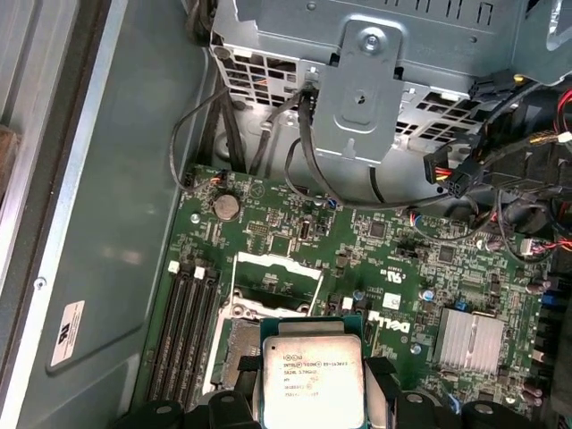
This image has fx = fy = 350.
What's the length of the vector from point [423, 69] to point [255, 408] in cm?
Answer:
roughly 20.4 centimeters
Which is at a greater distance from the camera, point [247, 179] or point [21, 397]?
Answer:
point [247, 179]
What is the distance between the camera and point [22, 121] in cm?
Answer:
roughly 31.9 centimeters
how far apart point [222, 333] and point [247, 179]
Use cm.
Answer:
roughly 12.6 centimeters
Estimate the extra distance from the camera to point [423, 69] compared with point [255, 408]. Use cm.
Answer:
roughly 8.7 centimeters
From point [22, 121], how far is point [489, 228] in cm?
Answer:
roughly 41.6 centimeters
